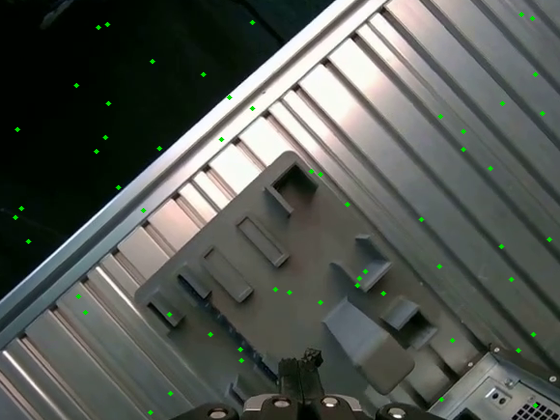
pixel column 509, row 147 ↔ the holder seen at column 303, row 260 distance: 233 millimetres.
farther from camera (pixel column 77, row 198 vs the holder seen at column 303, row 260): Pixel column 77, row 198.
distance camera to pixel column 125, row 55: 1204 millimetres.
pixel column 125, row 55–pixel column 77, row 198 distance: 475 millimetres.
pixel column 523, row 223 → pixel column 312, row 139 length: 224 millimetres.
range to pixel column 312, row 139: 378 millimetres.
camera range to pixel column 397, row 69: 384 millimetres.
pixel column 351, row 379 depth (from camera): 360 millimetres.
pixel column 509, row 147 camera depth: 382 millimetres.
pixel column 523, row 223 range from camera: 378 millimetres.
